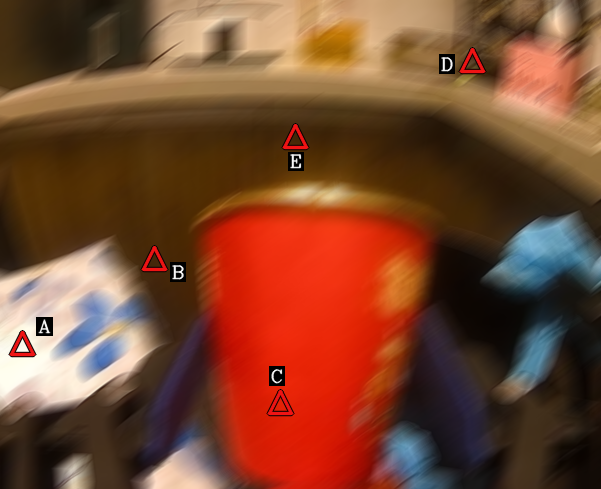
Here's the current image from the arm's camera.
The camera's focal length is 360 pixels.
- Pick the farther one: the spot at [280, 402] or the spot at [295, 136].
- The spot at [295, 136]
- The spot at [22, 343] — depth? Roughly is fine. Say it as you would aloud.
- Two hundred forty-five millimetres
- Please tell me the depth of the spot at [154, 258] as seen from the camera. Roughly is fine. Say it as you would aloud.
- Seven hundred forty-two millimetres
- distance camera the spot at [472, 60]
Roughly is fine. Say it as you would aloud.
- Nine hundred eighty-three millimetres
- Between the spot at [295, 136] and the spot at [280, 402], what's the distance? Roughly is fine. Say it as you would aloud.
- Six hundred one millimetres
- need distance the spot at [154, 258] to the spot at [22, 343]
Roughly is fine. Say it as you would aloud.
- Five hundred four millimetres
